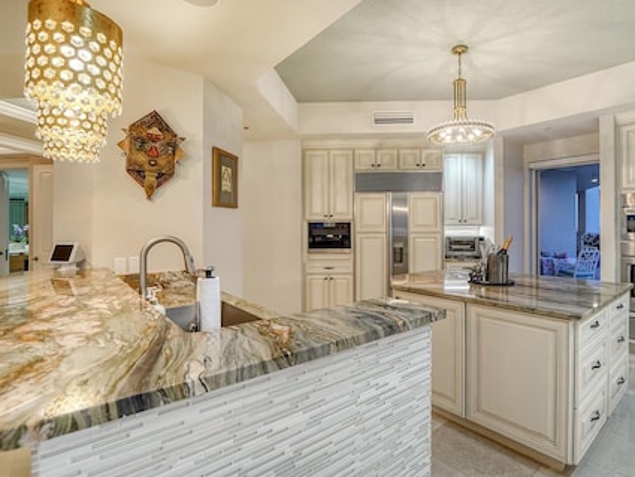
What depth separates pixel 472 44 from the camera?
271cm

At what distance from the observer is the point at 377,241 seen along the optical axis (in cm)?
458

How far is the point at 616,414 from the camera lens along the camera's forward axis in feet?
7.09

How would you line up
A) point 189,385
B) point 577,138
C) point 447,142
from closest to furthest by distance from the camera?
point 189,385, point 447,142, point 577,138

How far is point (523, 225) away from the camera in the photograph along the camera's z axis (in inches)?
180

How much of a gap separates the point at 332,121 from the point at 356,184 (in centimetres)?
83

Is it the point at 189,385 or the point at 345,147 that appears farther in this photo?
the point at 345,147

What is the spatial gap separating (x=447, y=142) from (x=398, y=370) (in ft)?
7.72

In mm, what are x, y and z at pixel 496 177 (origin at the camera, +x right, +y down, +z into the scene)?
(2241, -763, 4175)

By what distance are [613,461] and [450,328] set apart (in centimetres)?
108

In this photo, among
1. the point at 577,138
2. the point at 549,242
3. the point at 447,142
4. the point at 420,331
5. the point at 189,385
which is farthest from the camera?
the point at 549,242

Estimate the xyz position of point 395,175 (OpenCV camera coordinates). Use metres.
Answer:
(1.03, -0.81, 4.54)

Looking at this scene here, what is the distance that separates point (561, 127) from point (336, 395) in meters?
4.23

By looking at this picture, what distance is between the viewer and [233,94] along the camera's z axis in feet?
10.7

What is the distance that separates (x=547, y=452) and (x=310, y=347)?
1723mm

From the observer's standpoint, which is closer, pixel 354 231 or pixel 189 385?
pixel 189 385

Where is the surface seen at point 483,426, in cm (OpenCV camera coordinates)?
(99, 111, 205)

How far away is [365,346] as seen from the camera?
100cm

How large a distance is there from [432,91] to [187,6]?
2684 mm

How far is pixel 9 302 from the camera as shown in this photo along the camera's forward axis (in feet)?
5.53

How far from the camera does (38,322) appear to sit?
1316mm

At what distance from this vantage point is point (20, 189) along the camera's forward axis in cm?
912
